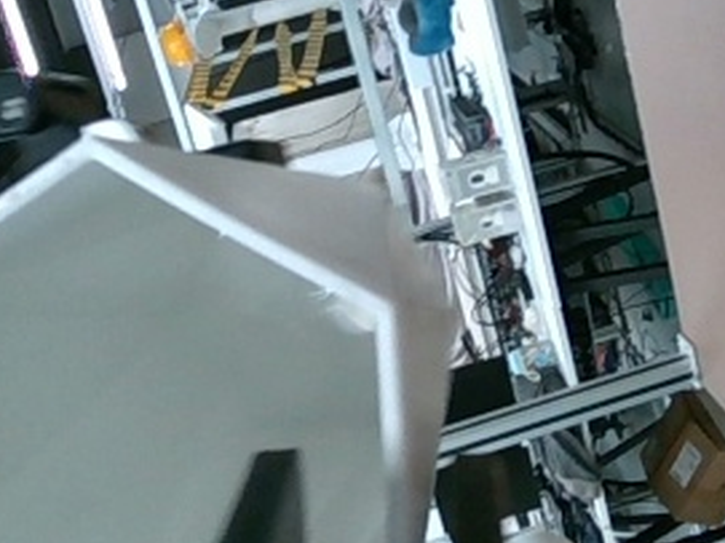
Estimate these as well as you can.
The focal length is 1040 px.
lens-to-spot at column 159, row 386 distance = 19.9cm.
the spot at column 346, row 466 vs the spot at column 298, row 266 nearer camera = The spot at column 298, row 266.
the spot at column 97, row 453 range from camera = 19.2cm.
range the spot at column 97, row 453 to the spot at column 667, row 97 = 121.4cm.
camera depth of the spot at column 132, row 212 = 19.0cm.
